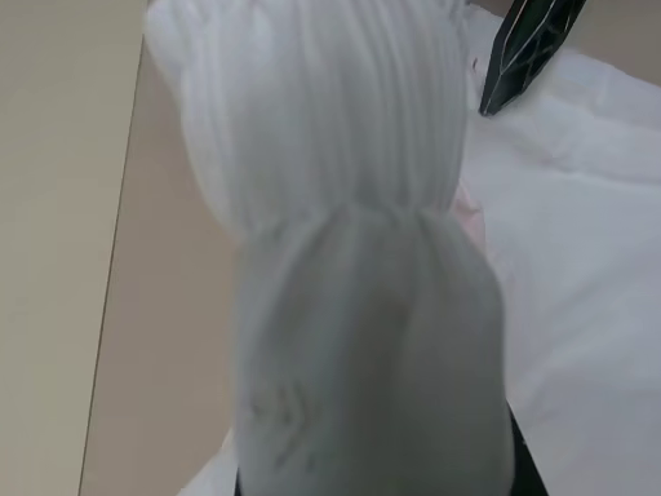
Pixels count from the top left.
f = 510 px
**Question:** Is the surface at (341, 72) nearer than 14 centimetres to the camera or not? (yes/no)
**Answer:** yes

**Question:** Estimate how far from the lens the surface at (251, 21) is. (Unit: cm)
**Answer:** 7.8 centimetres, roughly.

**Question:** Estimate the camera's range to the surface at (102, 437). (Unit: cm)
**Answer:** It's 23.1 centimetres away.

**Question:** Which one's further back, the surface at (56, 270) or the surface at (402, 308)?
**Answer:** The surface at (56, 270) is further.

